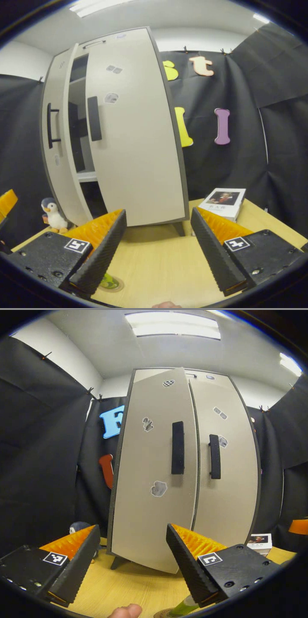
Between pixel (109, 434) and pixel (30, 515), the greater distance from the camera belongs to pixel (109, 434).
Straight-line distance, pixel (109, 434) to pixel (83, 487): fifty centimetres.
In camera coordinates, pixel (84, 504) has a depth of eighty-eight centimetres.
